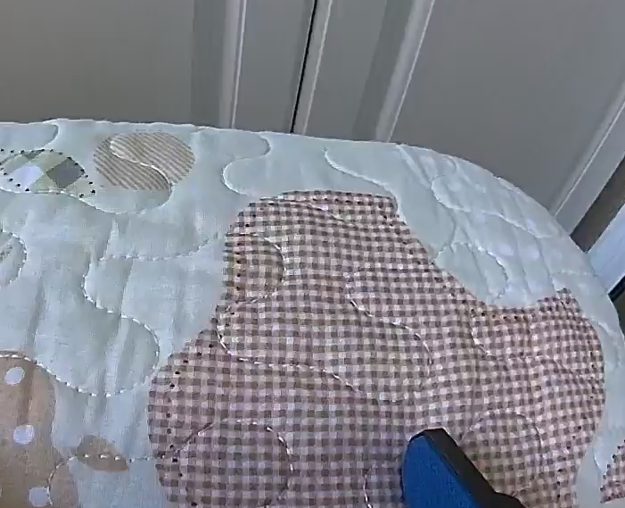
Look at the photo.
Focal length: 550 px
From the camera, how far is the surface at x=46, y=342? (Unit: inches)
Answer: It's about 4 in away.
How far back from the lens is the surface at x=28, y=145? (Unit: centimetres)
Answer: Depth: 14 cm.
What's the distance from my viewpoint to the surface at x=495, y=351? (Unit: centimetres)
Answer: 13 cm, roughly.
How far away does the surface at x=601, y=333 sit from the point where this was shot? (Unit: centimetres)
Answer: The surface at x=601, y=333 sits about 15 cm away.
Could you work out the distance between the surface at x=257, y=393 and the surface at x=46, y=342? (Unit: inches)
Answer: It's about 2 in.
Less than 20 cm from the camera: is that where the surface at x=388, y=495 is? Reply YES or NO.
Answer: YES
